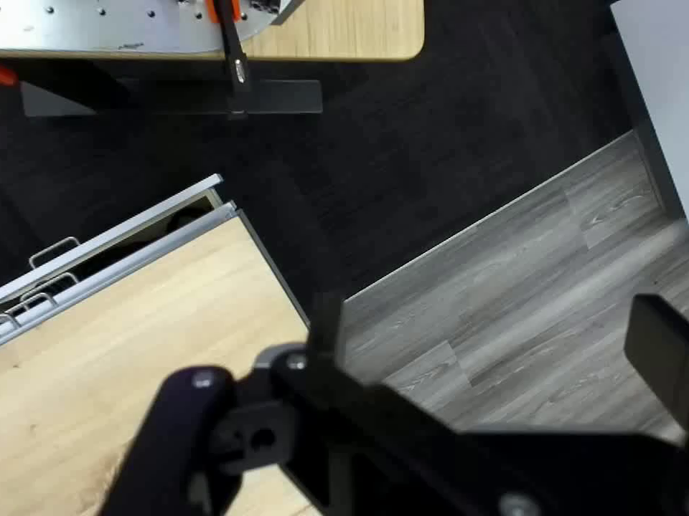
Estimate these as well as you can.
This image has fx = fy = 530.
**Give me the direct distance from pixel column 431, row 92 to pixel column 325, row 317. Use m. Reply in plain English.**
Just about 1.48 m.

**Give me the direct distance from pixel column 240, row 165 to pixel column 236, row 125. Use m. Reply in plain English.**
Just about 0.10 m.

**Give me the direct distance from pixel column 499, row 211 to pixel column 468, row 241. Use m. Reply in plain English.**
Just about 0.14 m.

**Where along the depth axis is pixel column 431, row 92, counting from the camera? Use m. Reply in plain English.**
It's 1.51 m away.

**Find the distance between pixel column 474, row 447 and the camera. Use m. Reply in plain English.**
I'd estimate 0.08 m.

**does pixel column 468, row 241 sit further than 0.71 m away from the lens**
yep

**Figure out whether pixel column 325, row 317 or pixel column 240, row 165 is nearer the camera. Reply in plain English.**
Closer: pixel column 325, row 317

